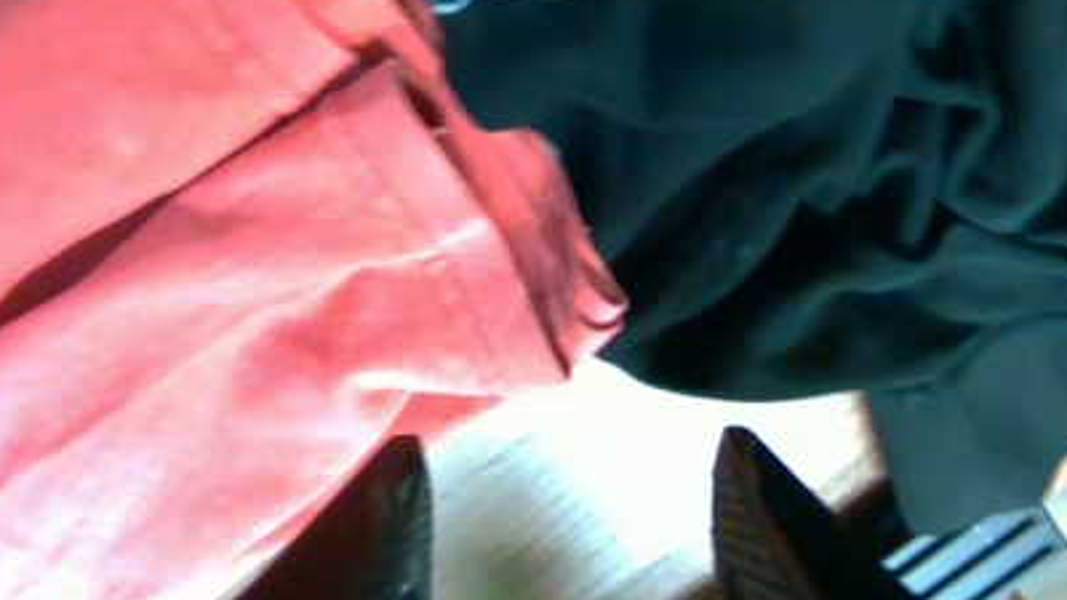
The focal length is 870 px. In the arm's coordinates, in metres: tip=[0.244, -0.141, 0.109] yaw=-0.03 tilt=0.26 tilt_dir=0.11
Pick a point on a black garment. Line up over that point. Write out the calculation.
Black garment: at (961, 68)
Going straight down, the gripper lands at: (453, 186)
Offset right in the image ~ 0.121 m
Offset up in the image ~ 0.017 m
Image right, in the arm's axes = (cos(yaw), sin(yaw)) = (cos(-0.03), sin(-0.03)) = (1.000, -0.030)
Image up, in the arm's axes = (-sin(yaw), cos(yaw)) = (0.030, 1.000)
Move = offset right * image right + offset up * image up = 0.121 * (1.000, -0.030) + 0.017 * (0.030, 1.000) = (0.122, 0.013) m
Goal = tip + move = (0.244, -0.141) + (0.122, 0.013) = (0.366, -0.128) m
Length of the move = sqrt(0.122**2 + 0.013**2) = 0.123 m
Already lined up (within 0.02 m)? 0.123 >= 0.02, so no
